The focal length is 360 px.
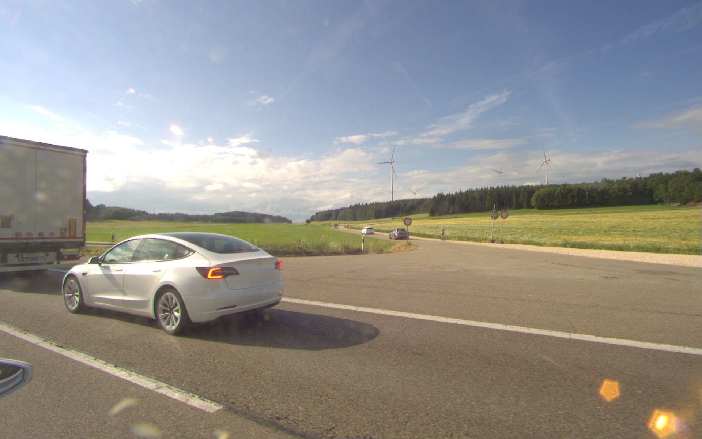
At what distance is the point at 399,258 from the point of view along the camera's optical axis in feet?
61.7

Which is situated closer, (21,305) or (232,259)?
(232,259)

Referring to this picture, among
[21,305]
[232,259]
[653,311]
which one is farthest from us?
[21,305]

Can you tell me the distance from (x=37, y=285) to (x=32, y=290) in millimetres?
906

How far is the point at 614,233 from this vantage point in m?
50.3

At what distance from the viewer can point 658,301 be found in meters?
7.42

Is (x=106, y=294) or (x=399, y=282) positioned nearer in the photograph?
(x=106, y=294)

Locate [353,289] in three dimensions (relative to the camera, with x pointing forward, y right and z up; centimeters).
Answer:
(893, 5, -151)

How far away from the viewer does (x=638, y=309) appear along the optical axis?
6.69m

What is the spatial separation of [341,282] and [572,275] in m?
7.54

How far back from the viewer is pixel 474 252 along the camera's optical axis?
73.7ft

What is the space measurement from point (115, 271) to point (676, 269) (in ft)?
56.6

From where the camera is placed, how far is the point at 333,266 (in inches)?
594

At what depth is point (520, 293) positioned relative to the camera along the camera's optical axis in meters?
8.47

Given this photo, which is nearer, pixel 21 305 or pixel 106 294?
pixel 106 294

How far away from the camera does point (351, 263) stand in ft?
51.9

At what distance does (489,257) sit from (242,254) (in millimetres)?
16158

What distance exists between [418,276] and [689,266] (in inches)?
465

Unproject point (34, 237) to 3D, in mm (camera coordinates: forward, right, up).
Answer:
(10482, -9265, -310)

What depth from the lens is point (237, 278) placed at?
519 centimetres

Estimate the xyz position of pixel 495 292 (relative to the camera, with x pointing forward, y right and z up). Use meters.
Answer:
(8.53, 3.43, -1.52)

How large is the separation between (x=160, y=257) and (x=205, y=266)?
3.89 feet

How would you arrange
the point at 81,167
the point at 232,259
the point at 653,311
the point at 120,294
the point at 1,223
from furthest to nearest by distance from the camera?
the point at 81,167 > the point at 1,223 > the point at 653,311 > the point at 120,294 > the point at 232,259
